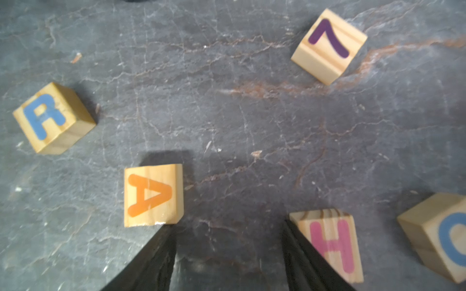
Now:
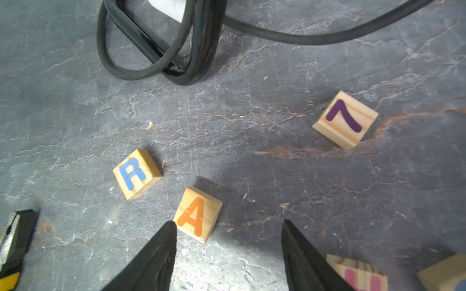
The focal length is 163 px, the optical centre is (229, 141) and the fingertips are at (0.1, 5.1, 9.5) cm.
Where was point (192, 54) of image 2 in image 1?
out of view
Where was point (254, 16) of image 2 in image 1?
out of view
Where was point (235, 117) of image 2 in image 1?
[197, 47]
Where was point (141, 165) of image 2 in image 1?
[58, 104]
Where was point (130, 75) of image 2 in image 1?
out of view
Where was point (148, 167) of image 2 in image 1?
[70, 107]
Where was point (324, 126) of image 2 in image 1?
[306, 51]
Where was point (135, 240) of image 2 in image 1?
[57, 210]
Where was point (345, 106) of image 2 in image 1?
[331, 27]
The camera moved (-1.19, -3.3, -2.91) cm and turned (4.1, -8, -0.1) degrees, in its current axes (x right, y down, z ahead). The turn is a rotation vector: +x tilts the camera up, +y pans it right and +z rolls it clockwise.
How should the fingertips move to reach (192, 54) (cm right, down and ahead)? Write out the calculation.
In image 1: out of view, so can't triangulate
Depth ≈ 12.9 cm
Right of the camera ≈ -2.9 cm
Down from the camera ≈ -6.4 cm
Offset = (right, down, depth) − fingertips = (-2.9, -6.4, 12.9) − (0.1, 5.1, 9.5) = (-3.0, -11.5, 3.4) cm
Is that point where the fingertips would close? no
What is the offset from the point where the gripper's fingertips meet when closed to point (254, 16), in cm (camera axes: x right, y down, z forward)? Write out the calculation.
In image 1: out of view, so can't triangulate
Depth ≈ 16.6 cm
Right of the camera ≈ 2.6 cm
Down from the camera ≈ -11.8 cm
Offset = (right, down, depth) − fingertips = (2.6, -11.8, 16.6) − (0.1, 5.1, 9.5) = (2.5, -16.9, 7.1) cm
Is that point where the fingertips would close? no
